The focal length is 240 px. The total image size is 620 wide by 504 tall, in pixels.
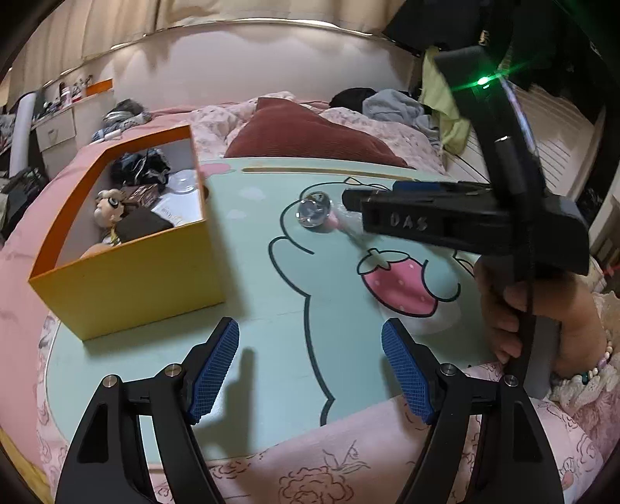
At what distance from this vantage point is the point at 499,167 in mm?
71

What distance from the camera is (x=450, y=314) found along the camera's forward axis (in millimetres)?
162

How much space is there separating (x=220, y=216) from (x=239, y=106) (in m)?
0.907

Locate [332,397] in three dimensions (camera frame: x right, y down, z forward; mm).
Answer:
(13, 75, 114)

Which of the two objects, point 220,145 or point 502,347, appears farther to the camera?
point 220,145

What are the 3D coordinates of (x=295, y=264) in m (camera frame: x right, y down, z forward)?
(-0.010, 0.003, 0.184)

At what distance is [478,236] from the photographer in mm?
76

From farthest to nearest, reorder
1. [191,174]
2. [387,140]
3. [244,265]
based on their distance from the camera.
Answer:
[387,140]
[191,174]
[244,265]

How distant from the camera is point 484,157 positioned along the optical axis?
75mm

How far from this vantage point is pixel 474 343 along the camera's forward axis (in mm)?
143

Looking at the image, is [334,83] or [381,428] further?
[334,83]

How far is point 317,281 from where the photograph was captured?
17.3cm

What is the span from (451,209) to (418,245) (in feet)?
0.483

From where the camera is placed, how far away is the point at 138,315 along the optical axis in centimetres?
11.9

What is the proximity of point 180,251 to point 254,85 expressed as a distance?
1.354 meters

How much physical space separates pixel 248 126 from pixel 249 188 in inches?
8.15

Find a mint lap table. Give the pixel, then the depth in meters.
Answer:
[271, 310], 0.151 meters

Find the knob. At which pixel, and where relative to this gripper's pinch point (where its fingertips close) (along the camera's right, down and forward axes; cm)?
(314,211), offset (0.5, -7.7, 7.5)

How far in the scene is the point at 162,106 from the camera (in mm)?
987

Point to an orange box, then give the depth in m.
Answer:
(128, 271), 0.096 m
